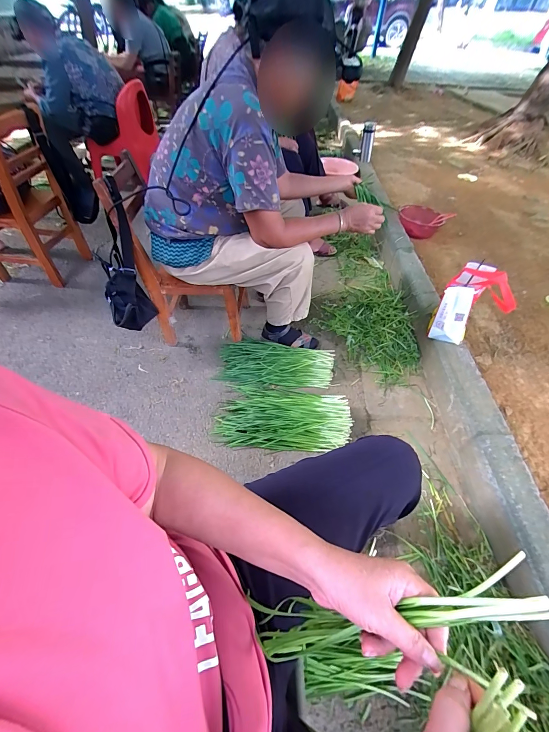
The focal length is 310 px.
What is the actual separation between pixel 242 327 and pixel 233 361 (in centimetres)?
21.0

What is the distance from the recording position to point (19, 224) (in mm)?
1170

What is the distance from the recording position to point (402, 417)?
104.8 cm

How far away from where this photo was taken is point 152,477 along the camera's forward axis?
285 millimetres

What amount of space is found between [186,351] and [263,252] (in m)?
0.512

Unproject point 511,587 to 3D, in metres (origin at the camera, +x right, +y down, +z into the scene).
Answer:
(0.522, 0.487, 0.683)

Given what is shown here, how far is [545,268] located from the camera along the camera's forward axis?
156.8 centimetres

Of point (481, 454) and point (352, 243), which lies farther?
point (352, 243)

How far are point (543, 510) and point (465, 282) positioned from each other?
0.694 meters

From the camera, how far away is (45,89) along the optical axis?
5.340ft

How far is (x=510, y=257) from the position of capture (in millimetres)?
1626

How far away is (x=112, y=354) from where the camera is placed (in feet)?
3.823

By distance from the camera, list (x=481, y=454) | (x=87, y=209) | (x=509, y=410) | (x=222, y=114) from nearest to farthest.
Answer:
(x=222, y=114), (x=481, y=454), (x=509, y=410), (x=87, y=209)

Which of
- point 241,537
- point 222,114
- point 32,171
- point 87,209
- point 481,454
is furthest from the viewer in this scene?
point 87,209

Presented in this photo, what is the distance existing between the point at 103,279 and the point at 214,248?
88.4cm

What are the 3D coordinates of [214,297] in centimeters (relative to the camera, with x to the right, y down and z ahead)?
(-26.7, -30.3, 137.2)

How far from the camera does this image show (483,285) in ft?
3.178

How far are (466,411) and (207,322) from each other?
99.0 cm

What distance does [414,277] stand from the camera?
4.458 feet

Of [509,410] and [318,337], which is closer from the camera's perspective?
[509,410]

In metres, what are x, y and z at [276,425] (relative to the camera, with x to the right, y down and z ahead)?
(0.007, 0.185, 0.957)

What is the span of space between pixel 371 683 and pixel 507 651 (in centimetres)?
29.8

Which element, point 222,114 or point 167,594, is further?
point 222,114
